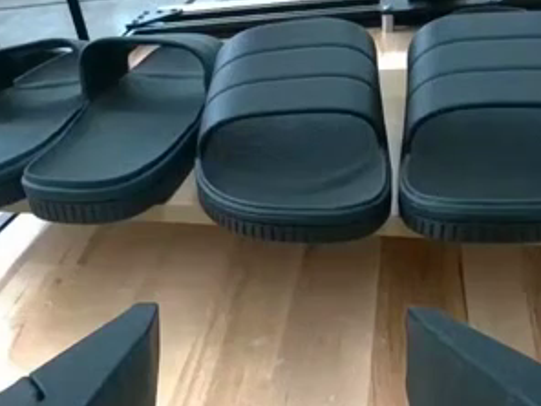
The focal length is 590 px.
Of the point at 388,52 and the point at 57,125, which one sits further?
the point at 388,52

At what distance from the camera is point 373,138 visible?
29.4 cm

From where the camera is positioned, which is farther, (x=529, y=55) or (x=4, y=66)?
(x=4, y=66)

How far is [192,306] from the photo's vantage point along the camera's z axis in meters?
0.32

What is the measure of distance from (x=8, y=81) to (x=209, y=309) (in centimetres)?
23.7

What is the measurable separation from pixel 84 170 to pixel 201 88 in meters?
0.11

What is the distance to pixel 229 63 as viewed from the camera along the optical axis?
0.34m

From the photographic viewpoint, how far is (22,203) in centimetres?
33.4

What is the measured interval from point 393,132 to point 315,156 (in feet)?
0.26

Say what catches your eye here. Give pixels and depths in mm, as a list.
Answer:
- slides (300, 128): 297 mm

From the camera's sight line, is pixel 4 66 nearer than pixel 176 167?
No

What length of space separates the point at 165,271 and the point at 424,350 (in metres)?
0.27

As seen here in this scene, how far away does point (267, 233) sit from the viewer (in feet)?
0.89

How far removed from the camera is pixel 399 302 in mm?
305

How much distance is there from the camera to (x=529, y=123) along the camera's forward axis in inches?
10.59

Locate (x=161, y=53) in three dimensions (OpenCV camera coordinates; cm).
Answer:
(-8.3, -11.2, 44.9)

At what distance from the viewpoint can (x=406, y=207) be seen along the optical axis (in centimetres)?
25.9

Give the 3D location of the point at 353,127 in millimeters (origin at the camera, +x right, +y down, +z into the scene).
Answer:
(40, -37, 294)
